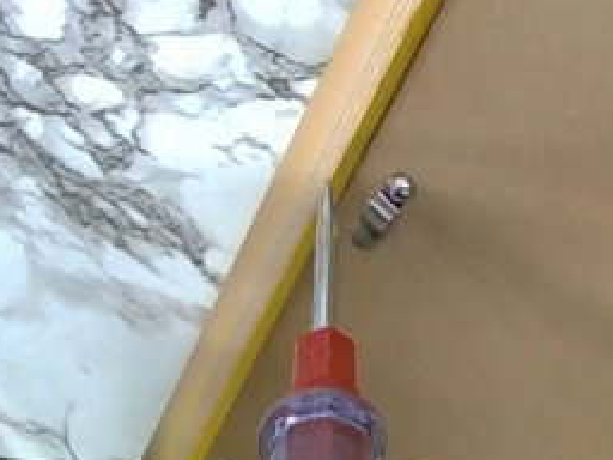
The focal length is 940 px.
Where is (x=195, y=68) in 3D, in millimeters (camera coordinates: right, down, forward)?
(-31, -45, 280)

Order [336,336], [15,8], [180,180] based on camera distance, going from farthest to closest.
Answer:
[15,8]
[180,180]
[336,336]

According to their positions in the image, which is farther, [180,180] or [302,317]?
[180,180]

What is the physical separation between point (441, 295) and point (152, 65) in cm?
11.3

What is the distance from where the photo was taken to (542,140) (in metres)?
0.218

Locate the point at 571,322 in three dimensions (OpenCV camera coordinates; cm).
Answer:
(6.4, 2.2, 22.1)

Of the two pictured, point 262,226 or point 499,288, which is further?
point 262,226

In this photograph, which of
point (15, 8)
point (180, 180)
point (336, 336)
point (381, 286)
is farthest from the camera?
point (15, 8)

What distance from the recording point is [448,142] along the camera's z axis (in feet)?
0.757

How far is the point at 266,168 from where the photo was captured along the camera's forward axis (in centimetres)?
27.3

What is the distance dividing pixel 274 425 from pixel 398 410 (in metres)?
0.115

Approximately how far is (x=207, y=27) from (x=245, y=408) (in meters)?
0.109

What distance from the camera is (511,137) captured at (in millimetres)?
222

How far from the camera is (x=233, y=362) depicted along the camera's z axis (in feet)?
0.879

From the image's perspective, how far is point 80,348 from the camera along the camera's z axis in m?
0.328

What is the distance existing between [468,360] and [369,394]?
3.2 cm

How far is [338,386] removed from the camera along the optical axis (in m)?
0.149

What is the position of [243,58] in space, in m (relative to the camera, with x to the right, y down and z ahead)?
(-0.017, -0.046, 0.270)

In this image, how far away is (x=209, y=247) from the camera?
0.948ft

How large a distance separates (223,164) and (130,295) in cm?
6.0

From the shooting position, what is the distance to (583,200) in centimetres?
21.5

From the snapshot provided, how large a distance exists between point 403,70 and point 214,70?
66 mm

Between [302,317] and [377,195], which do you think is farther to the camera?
[302,317]
